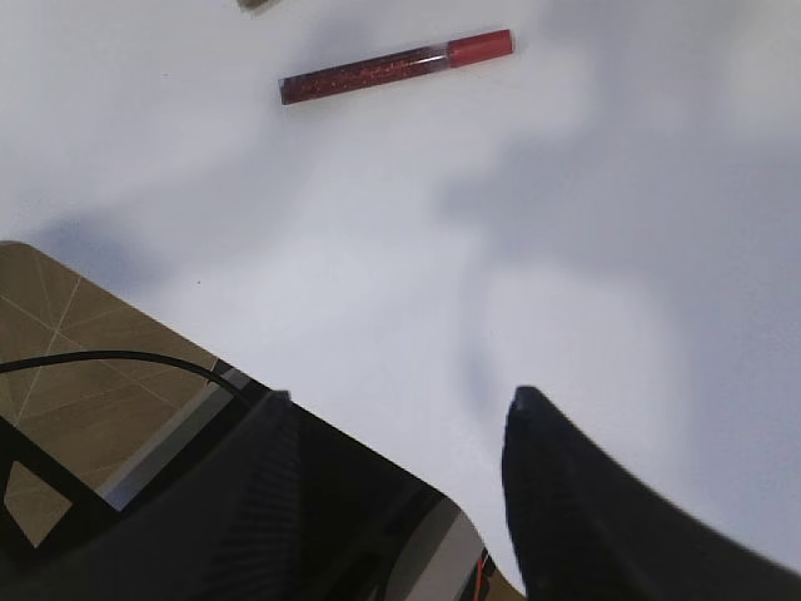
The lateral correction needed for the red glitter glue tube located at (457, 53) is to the right.
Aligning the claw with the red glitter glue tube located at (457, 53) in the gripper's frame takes 37 millimetres to the right and 46 millimetres up.
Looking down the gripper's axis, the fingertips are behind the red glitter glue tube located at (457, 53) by 244 millimetres.
